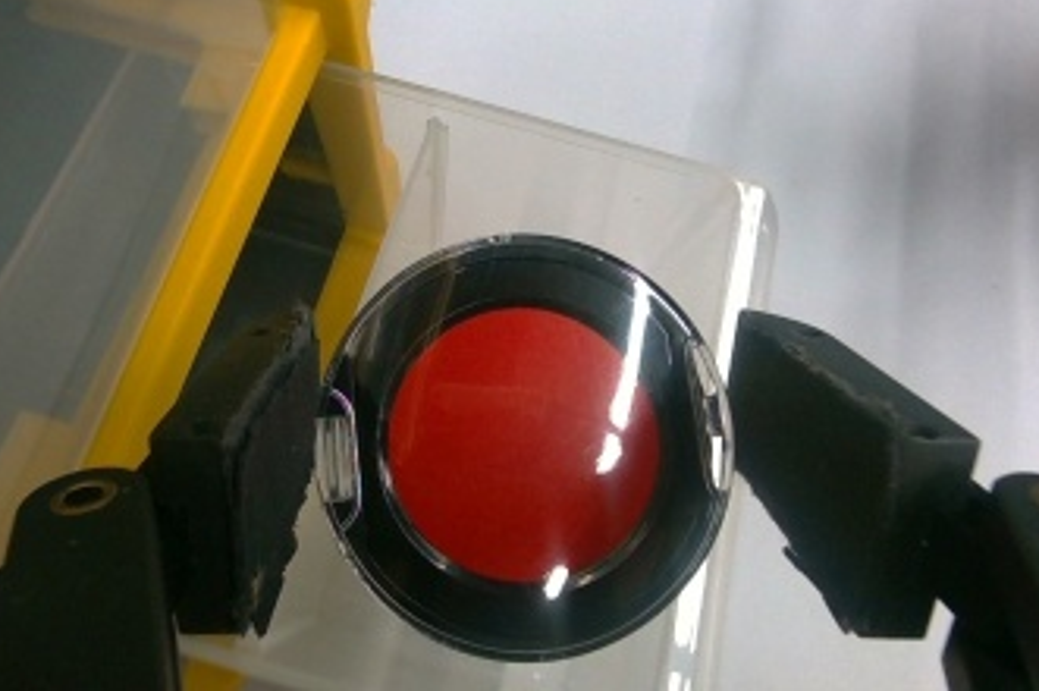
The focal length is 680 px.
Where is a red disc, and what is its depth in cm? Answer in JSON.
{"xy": [522, 444], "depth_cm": 8.5}
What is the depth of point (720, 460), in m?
0.08
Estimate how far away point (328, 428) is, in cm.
8.5
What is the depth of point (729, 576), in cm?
21.3
